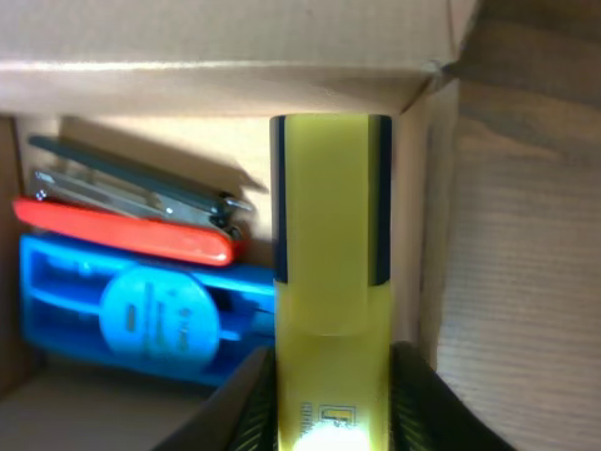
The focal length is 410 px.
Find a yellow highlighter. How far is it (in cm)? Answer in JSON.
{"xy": [332, 148], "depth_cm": 7.7}
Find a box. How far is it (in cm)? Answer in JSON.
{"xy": [157, 79], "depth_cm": 9.8}
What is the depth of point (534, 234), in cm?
18.1
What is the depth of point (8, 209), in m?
0.185
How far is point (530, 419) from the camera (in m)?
0.199
